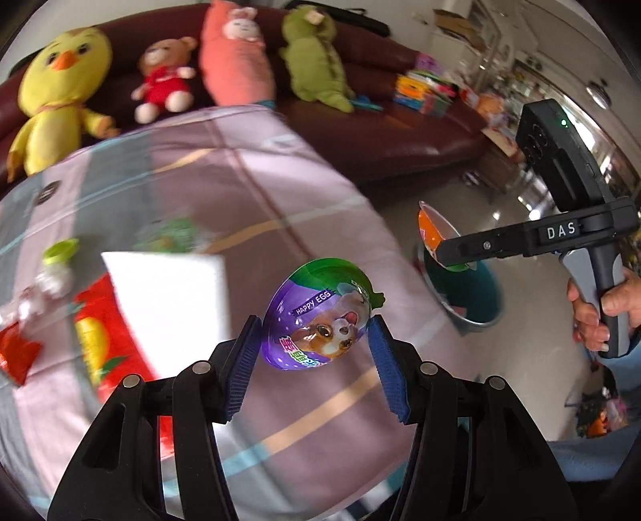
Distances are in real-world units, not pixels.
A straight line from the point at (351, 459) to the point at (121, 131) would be 871 mm long.
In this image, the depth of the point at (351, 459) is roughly 157 mm.
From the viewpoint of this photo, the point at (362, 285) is 117 mm away.
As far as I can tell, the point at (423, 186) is 1131 mm from the camera.
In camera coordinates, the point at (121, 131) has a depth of 481 mm.
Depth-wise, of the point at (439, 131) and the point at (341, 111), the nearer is the point at (341, 111).
